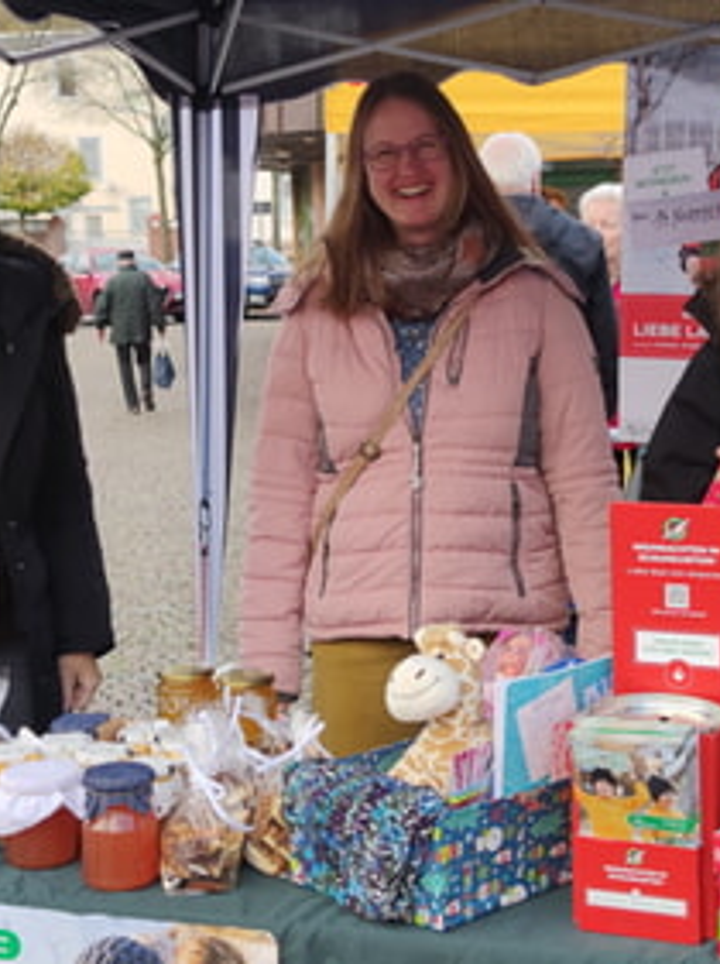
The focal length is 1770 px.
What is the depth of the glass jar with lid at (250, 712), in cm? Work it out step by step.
Edges: (222, 669), (268, 745)
Physical span ≈ 12.0 cm
Apparent span = sqrt((268 - 222)^2 + (745 - 669)^2) = 89 px
Depth = focal length * physical span / apparent span = 1770 * 12.0 / 89 = 238.7 cm
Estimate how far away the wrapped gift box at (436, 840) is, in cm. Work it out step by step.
Edges: (282, 816), (570, 862)
Physical span ≈ 32.4 cm
Apparent span = sqrt((570 - 282)^2 + (862 - 816)^2) = 292 px
Depth = focal length * physical span / apparent span = 1770 * 32.4 / 292 = 196.4 cm
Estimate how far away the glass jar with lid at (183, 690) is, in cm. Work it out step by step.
Edges: (155, 691), (219, 691)
Physical span ≈ 8.8 cm
Apparent span = 219 - 155 = 64 px
Depth = focal length * physical span / apparent span = 1770 * 8.8 / 64 = 243.4 cm
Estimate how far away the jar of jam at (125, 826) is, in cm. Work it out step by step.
Edges: (121, 760), (121, 891)
Physical span ≈ 15.5 cm
Apparent span = 891 - 760 = 131 px
Depth = focal length * physical span / apparent span = 1770 * 15.5 / 131 = 209.4 cm
